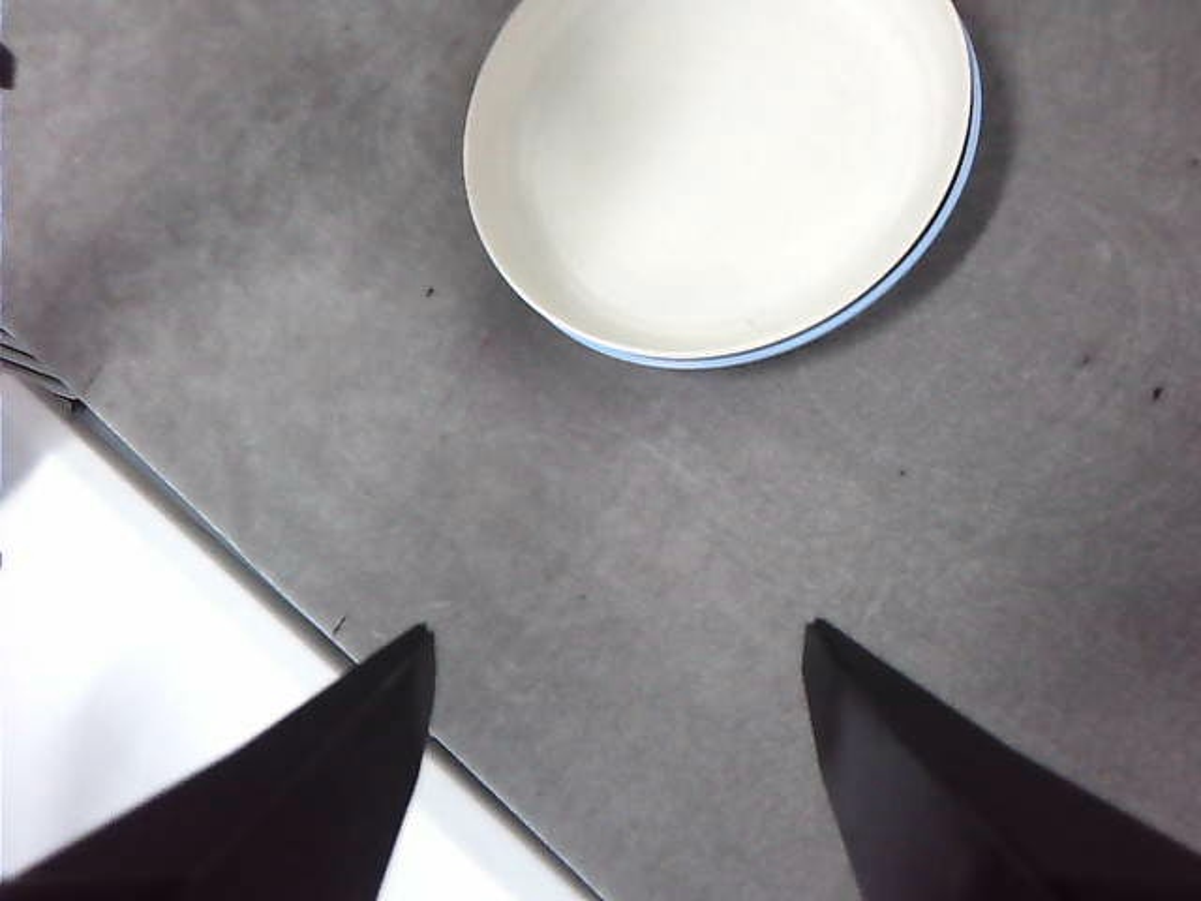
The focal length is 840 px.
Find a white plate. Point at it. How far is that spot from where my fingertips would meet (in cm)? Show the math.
Where the fingertips would meet: at (622, 651), depth ~ 12.3 cm
White plate: at (699, 173), depth ~ 35.9 cm
Ahead = object depth - fingertip depth = 35.9 - 12.3 = 23.6 cm
Right of the fingertips ~ 3.4 cm
Down from the fingertips ~ -14.6 cm
Distance = sqrt(ahead**2 + right**2 + down**2) = sqrt(23.6**2 + 3.4**2 + (-14.6)**2) = 28.0 cm
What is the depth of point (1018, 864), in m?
0.07
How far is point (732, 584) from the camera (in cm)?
31.6
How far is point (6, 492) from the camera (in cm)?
44.2
